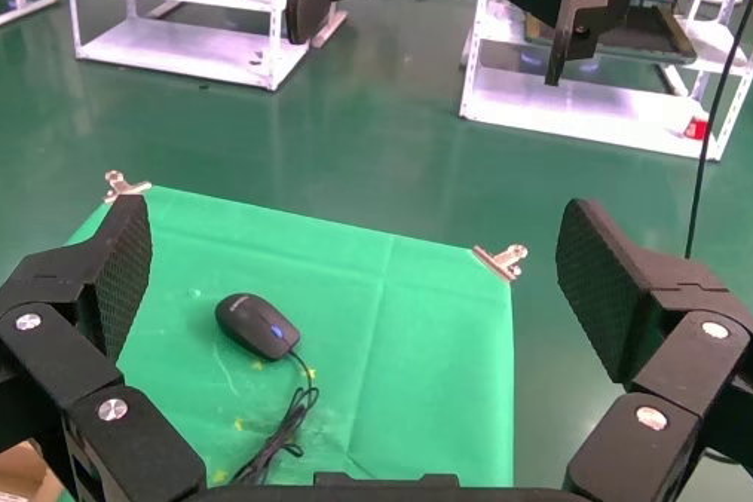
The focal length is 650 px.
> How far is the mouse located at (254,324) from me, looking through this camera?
0.669 meters
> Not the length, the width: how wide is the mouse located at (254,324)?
0.050 meters
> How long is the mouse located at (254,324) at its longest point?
0.086 meters
